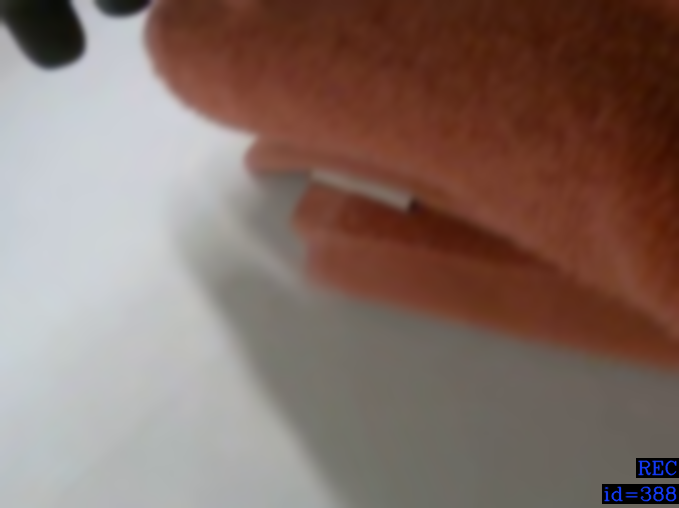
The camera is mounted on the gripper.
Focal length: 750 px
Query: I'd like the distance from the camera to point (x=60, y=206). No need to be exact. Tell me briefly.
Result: Estimated at 31 cm.
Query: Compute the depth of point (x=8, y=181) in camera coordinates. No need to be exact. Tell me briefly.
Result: Somewhere near 36 cm.
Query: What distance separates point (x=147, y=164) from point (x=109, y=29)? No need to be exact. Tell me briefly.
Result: approx 18 cm
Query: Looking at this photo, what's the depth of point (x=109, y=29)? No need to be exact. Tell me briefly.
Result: Roughly 44 cm.
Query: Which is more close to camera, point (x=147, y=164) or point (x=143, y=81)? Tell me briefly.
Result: Should be point (x=147, y=164).
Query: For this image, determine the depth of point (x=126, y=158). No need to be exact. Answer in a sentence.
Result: Point (x=126, y=158) sits about 31 cm away.
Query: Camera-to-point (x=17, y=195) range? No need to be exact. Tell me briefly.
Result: About 35 cm.
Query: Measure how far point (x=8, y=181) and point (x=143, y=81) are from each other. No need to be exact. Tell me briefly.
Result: 8 cm or so.
